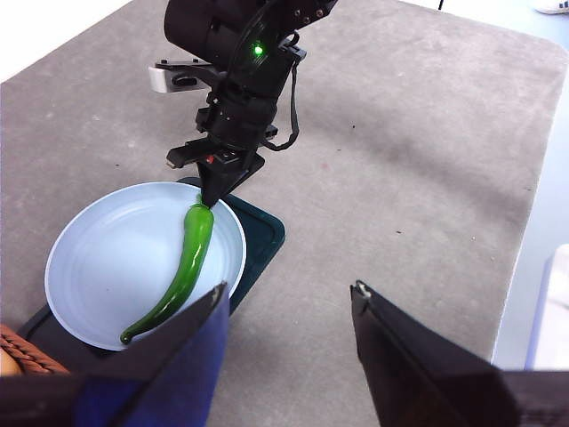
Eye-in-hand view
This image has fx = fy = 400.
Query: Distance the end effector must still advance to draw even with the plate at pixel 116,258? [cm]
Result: 26.9
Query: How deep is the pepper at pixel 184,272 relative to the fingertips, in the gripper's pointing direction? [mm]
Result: 247
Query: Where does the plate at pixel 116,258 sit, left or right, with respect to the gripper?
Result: left
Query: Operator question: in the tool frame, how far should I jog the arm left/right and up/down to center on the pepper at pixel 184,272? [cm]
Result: 10.8 to the left, 12.7 down
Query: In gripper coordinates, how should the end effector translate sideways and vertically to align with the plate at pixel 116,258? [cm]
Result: 18.4 to the left, 12.2 down
